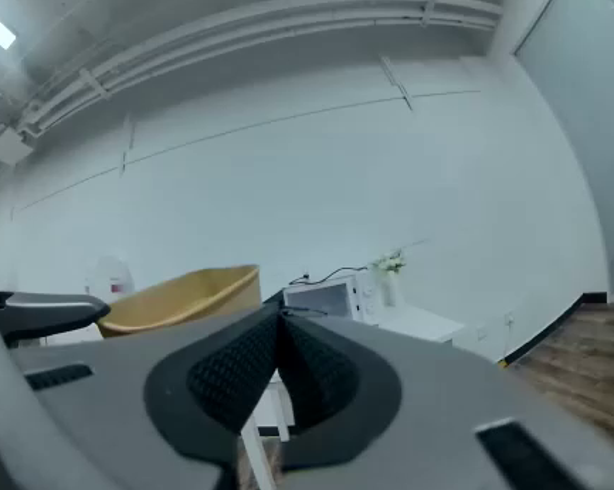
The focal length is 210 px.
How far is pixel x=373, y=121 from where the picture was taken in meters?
around 1.49 meters
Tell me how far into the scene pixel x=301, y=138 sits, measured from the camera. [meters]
around 1.49 meters
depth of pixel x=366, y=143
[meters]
around 1.48 meters
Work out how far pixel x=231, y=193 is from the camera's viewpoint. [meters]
around 1.47 meters
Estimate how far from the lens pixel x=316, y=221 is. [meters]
around 1.43 meters
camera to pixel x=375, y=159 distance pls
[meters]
around 1.47 meters
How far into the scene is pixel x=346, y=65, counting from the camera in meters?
around 1.56 meters
